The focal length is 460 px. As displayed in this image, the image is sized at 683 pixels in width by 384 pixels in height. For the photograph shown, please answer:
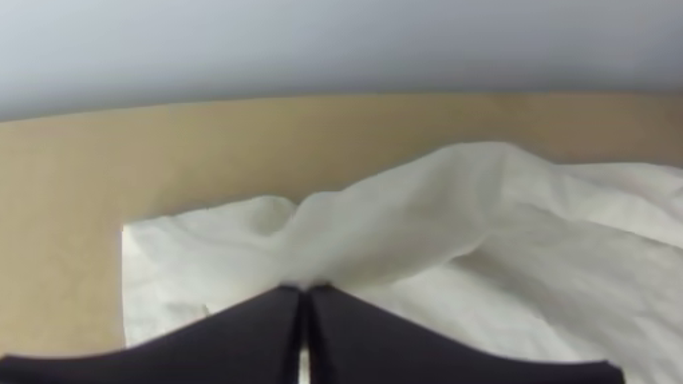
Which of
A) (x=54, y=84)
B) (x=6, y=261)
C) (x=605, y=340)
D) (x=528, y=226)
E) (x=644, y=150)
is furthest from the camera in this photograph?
(x=644, y=150)

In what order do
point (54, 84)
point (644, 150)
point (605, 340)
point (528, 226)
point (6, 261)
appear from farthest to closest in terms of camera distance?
1. point (644, 150)
2. point (54, 84)
3. point (528, 226)
4. point (605, 340)
5. point (6, 261)

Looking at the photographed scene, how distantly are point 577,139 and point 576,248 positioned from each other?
14.2 centimetres

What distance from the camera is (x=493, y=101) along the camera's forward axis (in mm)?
388

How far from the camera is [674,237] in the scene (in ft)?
0.984

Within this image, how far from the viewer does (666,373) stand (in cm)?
22.1

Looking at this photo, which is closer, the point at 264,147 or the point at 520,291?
the point at 520,291

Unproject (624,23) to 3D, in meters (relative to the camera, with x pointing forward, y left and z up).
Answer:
(0.561, -0.427, 0.242)

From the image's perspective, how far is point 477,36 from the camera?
488 millimetres

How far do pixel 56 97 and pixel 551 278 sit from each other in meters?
0.426

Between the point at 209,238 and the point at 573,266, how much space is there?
0.219 meters

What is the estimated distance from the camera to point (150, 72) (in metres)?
0.384

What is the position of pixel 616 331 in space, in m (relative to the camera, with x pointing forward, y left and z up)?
(0.239, -0.170, -0.086)

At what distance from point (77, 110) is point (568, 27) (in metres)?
0.585

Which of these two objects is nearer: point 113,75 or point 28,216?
point 28,216

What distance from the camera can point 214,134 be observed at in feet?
0.925

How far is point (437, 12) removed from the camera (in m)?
0.446

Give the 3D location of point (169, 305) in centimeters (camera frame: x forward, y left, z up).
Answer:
(19.5, 7.7, -5.2)

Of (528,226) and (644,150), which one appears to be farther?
(644,150)

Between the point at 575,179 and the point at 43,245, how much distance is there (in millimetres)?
318

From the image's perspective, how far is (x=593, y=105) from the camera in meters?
0.441

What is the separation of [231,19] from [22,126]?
0.204m

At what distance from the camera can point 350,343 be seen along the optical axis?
0.215 ft
